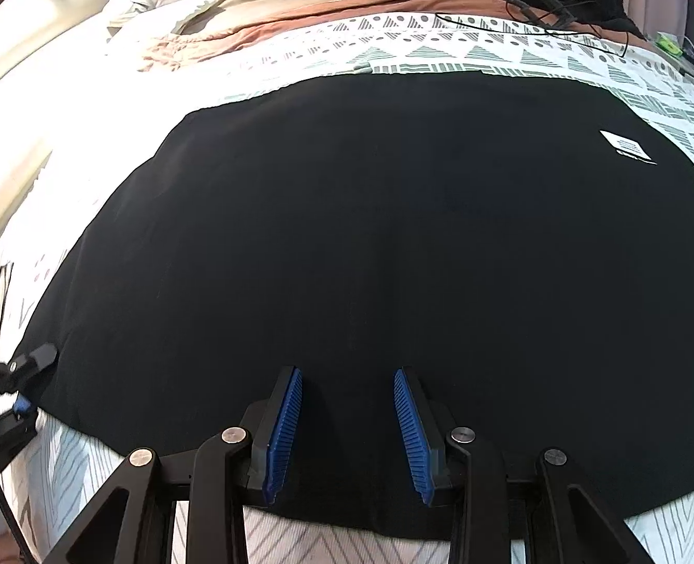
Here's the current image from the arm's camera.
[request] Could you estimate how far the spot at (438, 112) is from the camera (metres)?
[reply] Depth: 0.215 metres.
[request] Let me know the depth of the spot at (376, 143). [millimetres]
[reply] Close to 210 millimetres.
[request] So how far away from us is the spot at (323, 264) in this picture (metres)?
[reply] Around 0.174 metres.
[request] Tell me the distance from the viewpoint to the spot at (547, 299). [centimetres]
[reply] Close to 14.1 centimetres.
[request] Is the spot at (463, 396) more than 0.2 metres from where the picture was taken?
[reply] no
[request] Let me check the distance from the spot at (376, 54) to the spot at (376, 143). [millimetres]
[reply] Somewhere around 317 millimetres.
